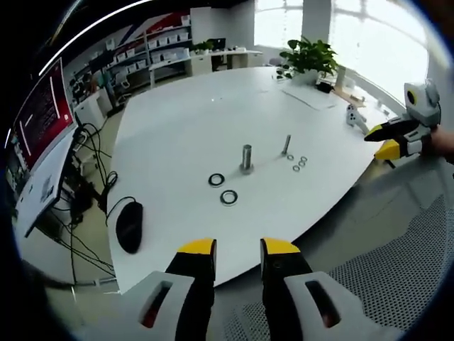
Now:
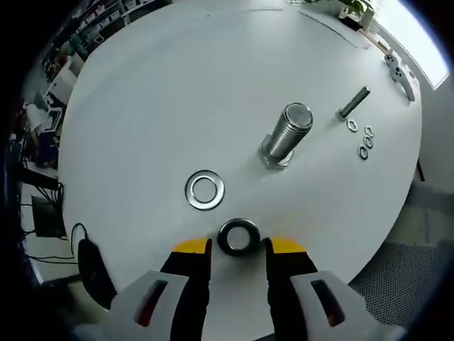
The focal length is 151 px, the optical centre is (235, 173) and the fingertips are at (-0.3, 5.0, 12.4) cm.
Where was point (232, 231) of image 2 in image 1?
[226, 194]
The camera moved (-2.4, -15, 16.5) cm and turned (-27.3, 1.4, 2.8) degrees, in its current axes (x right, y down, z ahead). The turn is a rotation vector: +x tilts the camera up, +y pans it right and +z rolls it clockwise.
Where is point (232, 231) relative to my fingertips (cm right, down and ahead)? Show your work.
Match in image 1: (226, 194)
Lens distortion: small
With the camera's turn undone = (226, 194) rotated by (27.3, -1.4, -2.8) degrees = (221, 120)
Disparity in y = 120 - 231 = -111 px
Pixels from centre = 120 - 173 = -53 px
Depth = (focal length · move down - pixels from centre · move ahead) / disparity = (151 · (-15) - (-53) · 16.5) / (-111) = (-2265 - (-874.5)) / (-111) = -1390.5 / (-111) = 12.5 cm
Right of the camera ≈ -0.3 cm
Down from the camera ≈ 5.1 cm
Offset = (right, down, depth) - fingertips = (-0.3, 5.1, 12.5) - (-0.3, 5.0, 12.4) = (0.0, 0.1, 0.1) cm
Between the fingers? yes
